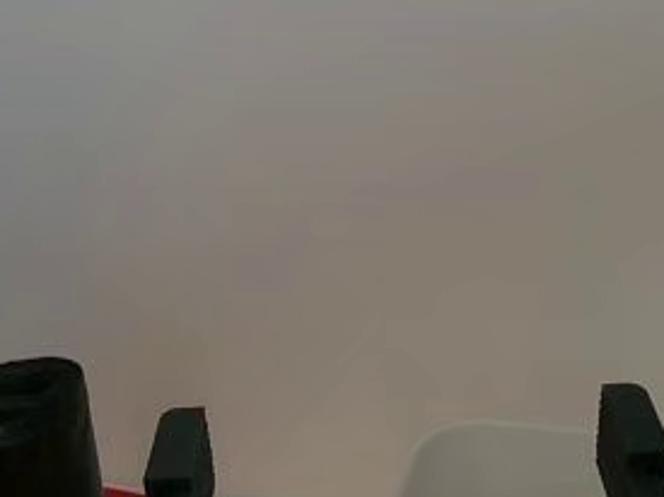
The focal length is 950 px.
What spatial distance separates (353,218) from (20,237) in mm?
191

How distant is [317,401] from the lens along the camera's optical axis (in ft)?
1.75

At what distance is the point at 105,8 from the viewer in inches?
18.47

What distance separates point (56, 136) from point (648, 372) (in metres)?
0.33

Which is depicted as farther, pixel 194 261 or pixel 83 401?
pixel 194 261

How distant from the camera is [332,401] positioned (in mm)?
531

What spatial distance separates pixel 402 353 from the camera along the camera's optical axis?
0.51 metres

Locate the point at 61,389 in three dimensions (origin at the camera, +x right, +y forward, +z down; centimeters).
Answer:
(-10.2, 37.6, 5.3)

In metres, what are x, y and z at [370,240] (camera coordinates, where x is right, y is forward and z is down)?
(0.020, 0.484, -0.005)

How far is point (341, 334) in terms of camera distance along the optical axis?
0.51 m

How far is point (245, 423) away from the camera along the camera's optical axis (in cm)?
55.2

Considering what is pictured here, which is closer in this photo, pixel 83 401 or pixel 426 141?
pixel 83 401

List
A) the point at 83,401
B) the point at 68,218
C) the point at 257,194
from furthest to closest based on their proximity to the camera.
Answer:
the point at 68,218, the point at 257,194, the point at 83,401

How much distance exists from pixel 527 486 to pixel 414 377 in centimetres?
10.3

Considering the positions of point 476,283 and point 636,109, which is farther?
point 476,283

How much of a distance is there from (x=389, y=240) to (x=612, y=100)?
130 millimetres

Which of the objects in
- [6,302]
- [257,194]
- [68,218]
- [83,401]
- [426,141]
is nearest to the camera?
[83,401]

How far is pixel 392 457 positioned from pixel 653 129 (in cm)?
23.0

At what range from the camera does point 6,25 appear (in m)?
0.49

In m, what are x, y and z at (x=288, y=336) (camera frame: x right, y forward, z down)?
(-0.022, 0.520, 0.046)

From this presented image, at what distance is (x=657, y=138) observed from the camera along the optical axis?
1.396 feet

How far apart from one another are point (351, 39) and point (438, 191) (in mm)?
85

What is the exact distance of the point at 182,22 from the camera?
1.516 ft
